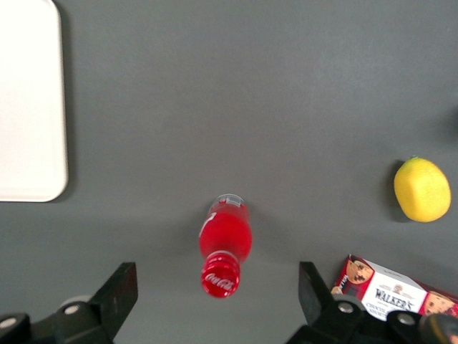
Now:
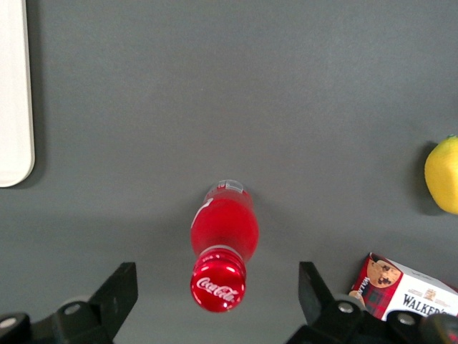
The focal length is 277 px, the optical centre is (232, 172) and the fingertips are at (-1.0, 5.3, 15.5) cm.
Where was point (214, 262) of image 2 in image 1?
[217, 263]
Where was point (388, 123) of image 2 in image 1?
[362, 145]
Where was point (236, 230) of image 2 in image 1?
[234, 238]
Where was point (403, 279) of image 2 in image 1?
[374, 276]
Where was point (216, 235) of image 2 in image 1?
[219, 243]
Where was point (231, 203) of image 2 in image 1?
[230, 217]
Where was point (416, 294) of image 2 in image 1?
[386, 289]
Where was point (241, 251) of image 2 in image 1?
[237, 255]
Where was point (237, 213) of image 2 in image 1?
[235, 225]
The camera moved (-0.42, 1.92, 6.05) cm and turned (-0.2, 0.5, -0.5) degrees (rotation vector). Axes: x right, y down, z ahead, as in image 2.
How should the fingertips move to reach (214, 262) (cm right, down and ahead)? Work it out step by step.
Match in image 1: (217, 263)
Lens distortion: small
With the camera's turn undone = (217, 263) rotated by (0.2, -0.5, 0.5) degrees = (214, 262)
Shift in x = 214 - 214 = 0 px, too small to triangulate
Estimated depth ≈ 14.5 cm
Right of the camera = (x - centre x) * depth / focal length = (214 - 232) * 14.5 / 277 = -0.9 cm
Down from the camera = (y - centre y) * depth / focal length = (262 - 172) * 14.5 / 277 = 4.7 cm
Offset = (right, down, depth) - fingertips = (-0.9, 4.7, 14.5) - (-1.0, 5.3, 15.5) = (0.1, -0.6, -1.0) cm
Would closing now pinch that exact spot? yes
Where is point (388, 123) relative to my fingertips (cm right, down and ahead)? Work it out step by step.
Match in image 1: (362, 145)
Lens distortion: small
With the camera's turn undone = (362, 145) rotated by (0.2, -0.5, 0.5) degrees = (359, 145)
Shift in x = 359 - 388 = -29 px
Pixels from centre = 359 - 232 = 127 px
Depth = (focal length * move right - pixels from centre * move ahead) / shift = (277 * (-0.42) - 127 * 6.05) / (-29) = (-116.34 - 768.35) / (-29) = -884.69 / (-29) = 30.5 cm
Right of the camera ≈ 17.4 cm
Down from the camera ≈ -5.4 cm
Offset = (right, down, depth) - fingertips = (17.4, -5.4, 30.5) - (-1.0, 5.3, 15.5) = (18.4, -10.7, 15.0) cm
Would closing now pinch that exact spot? no
